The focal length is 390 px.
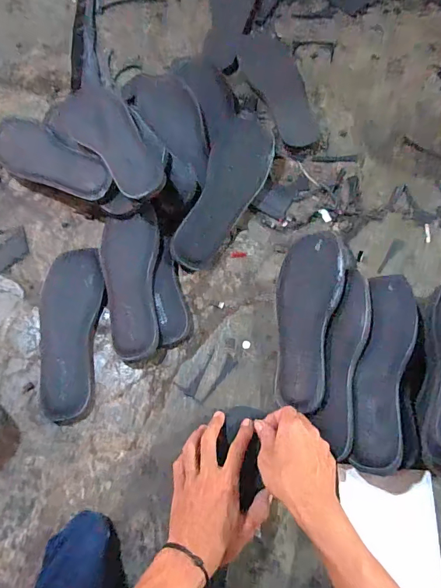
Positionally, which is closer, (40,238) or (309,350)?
(309,350)

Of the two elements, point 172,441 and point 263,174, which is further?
point 263,174

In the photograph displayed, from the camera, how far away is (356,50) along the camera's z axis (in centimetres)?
72.8

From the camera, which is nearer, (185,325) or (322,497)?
(322,497)

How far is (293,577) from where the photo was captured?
1.476 ft

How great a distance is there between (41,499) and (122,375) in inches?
6.90

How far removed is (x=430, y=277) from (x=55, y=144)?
620 millimetres

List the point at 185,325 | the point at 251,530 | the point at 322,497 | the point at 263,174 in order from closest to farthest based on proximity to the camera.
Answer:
the point at 322,497, the point at 251,530, the point at 185,325, the point at 263,174

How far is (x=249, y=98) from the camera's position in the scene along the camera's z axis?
0.687m

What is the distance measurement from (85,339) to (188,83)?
47.0 cm

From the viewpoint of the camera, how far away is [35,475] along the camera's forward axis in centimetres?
49.9

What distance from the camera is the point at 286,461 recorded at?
39.8 cm

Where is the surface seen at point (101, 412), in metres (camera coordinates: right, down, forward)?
(-0.159, 0.159, 0.521)

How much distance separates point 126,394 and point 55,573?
211 millimetres

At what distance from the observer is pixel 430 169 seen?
2.091 feet

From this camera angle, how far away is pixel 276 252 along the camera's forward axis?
60.2 centimetres

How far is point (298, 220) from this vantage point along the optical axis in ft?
2.030

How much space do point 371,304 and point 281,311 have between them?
0.116m

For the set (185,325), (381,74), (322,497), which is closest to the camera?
(322,497)

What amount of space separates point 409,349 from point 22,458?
51.3cm

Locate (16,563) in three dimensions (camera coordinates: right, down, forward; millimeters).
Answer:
(-244, 322, 464)

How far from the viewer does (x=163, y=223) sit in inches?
23.03

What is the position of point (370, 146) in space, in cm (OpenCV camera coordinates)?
(25.1, -24.8, 65.1)
